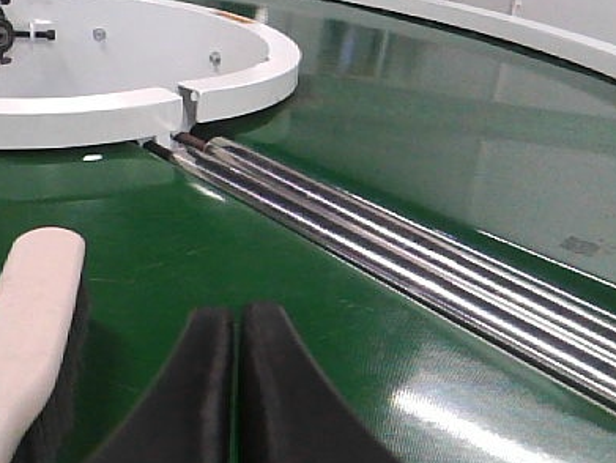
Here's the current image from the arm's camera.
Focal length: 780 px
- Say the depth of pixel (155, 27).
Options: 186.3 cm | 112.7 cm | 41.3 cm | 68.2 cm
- 112.7 cm
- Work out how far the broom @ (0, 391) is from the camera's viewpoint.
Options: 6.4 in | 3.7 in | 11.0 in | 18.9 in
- 11.0 in
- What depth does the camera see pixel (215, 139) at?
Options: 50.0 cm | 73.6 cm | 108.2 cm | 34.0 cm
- 73.6 cm
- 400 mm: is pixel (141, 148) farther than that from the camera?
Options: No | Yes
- Yes
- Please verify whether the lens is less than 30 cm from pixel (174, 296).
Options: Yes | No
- No
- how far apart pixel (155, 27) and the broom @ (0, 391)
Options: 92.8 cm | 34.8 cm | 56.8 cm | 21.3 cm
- 92.8 cm
